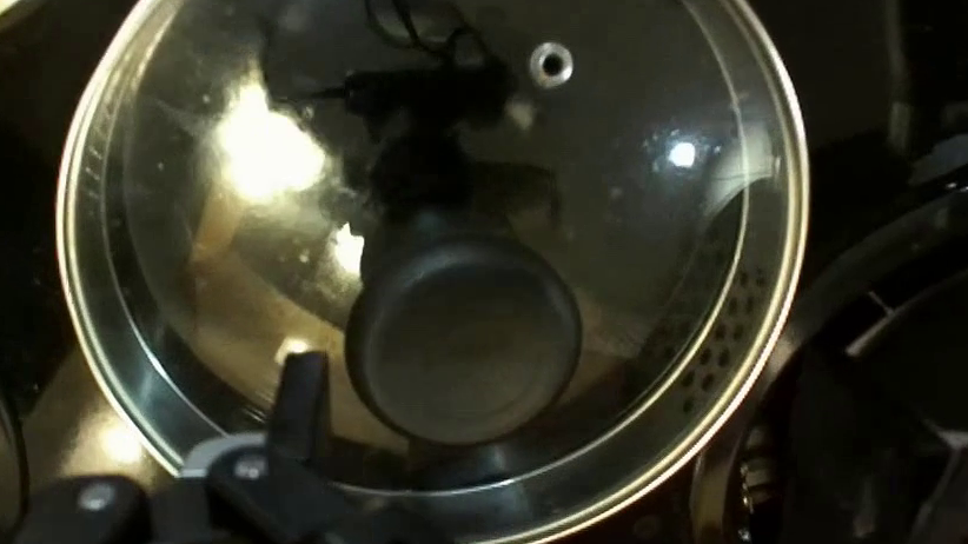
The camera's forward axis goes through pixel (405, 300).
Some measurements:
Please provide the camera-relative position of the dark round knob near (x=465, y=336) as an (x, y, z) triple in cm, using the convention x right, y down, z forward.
(1.3, 0.8, 18.3)
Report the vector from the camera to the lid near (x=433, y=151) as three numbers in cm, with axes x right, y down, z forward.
(0.8, -4.4, 25.6)
